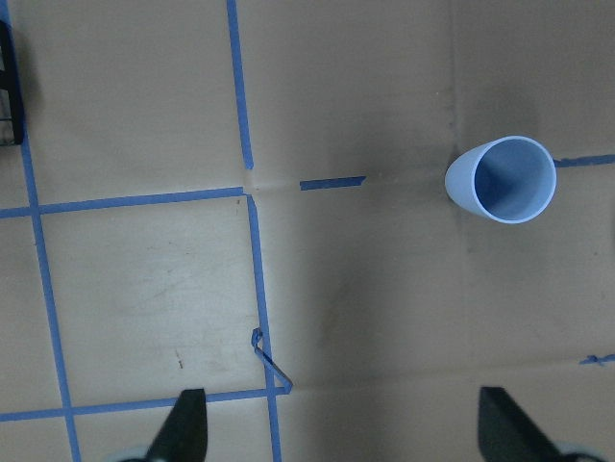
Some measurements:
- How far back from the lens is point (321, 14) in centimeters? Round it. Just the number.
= 47
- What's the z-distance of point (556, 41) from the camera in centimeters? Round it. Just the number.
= 49
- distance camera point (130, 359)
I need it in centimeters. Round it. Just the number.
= 52
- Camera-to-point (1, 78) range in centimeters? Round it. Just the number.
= 45
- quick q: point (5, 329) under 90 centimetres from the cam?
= Yes.
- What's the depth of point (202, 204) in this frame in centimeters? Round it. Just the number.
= 50
